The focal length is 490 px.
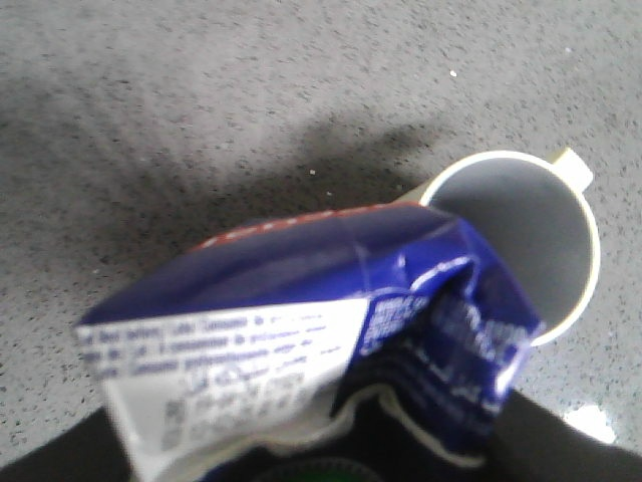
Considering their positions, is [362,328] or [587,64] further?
[587,64]

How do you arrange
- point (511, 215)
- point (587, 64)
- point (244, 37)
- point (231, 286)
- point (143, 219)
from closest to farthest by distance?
point (231, 286)
point (511, 215)
point (143, 219)
point (244, 37)
point (587, 64)

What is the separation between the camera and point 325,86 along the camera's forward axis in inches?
12.16

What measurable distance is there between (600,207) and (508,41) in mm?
124

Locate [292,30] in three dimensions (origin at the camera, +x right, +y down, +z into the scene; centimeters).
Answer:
(-1.8, -11.8, 31.0)

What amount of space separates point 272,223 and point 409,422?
0.037 m

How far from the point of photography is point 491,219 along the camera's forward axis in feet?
0.904

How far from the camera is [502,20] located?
33.2 cm

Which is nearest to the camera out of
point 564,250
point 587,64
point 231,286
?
point 231,286

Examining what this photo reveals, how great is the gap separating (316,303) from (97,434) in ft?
0.128

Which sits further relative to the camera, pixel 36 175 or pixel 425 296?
pixel 36 175

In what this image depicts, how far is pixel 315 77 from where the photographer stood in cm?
30.9

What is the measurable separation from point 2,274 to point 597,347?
13.80 inches

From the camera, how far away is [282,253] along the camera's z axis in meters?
0.067

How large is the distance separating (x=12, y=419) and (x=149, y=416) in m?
0.258

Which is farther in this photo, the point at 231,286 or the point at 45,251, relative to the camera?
the point at 45,251

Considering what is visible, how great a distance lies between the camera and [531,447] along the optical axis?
6.7 cm

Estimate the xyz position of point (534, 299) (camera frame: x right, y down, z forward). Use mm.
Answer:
(104, 39, 241)

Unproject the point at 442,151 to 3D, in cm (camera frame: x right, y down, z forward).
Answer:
(7.8, -4.3, 31.6)

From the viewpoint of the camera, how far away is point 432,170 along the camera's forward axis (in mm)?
313

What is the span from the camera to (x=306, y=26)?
0.312 metres

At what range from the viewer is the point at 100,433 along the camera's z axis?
0.073 metres
